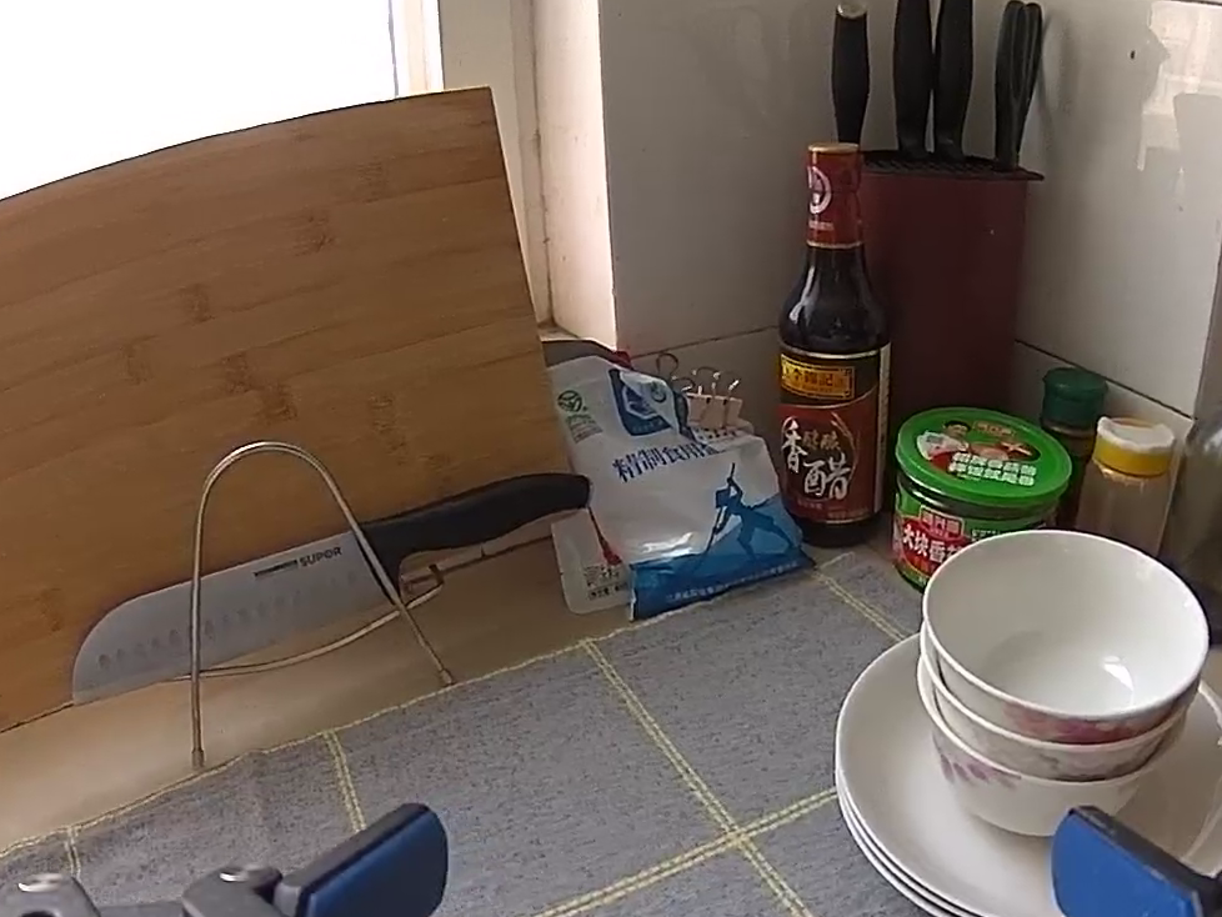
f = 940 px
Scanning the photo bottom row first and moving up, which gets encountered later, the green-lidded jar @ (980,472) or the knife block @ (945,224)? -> the knife block
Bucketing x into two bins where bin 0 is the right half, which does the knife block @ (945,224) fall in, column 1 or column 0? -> column 0
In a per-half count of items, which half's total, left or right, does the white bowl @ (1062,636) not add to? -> left
